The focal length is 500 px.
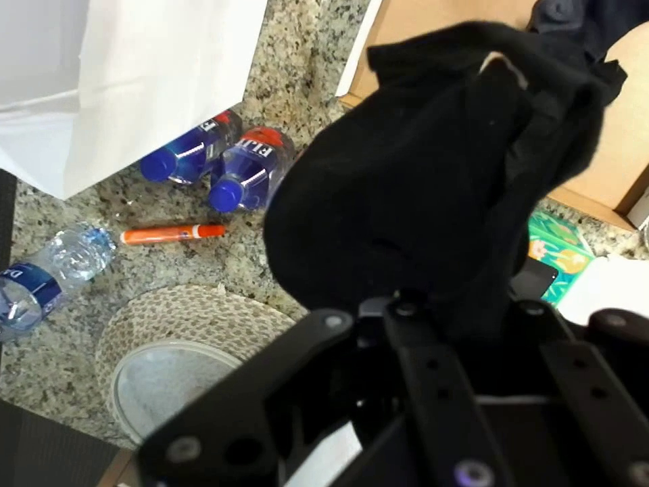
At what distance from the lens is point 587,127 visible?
0.125 m

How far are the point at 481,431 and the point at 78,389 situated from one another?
818 millimetres

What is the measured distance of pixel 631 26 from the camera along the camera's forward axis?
51.7cm

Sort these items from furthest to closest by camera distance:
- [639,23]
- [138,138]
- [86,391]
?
[86,391]
[639,23]
[138,138]

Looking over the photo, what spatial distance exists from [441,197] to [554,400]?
0.210 ft

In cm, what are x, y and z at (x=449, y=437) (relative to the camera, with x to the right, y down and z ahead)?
(1.9, 3.0, 7.5)

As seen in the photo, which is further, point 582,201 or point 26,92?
point 582,201

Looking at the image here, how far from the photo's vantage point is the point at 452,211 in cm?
13.9

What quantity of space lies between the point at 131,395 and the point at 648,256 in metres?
0.741

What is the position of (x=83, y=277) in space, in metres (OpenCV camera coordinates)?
(-0.283, 0.040, 0.605)

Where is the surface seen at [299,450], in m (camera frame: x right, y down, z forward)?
(-0.005, 0.045, 0.109)

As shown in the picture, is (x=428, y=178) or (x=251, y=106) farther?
(x=251, y=106)

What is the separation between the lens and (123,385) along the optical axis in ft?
2.351

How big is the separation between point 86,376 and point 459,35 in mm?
770

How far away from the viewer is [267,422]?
0.092 meters

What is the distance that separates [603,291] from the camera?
66.5cm

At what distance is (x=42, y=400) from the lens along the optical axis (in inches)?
31.25

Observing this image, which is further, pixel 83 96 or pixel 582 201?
pixel 582 201

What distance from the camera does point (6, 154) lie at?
360 millimetres

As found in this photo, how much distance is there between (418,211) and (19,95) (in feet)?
0.842

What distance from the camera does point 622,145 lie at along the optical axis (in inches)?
22.84

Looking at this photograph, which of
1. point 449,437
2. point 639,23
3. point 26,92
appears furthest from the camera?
point 639,23

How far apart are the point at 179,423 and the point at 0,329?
50.8 cm
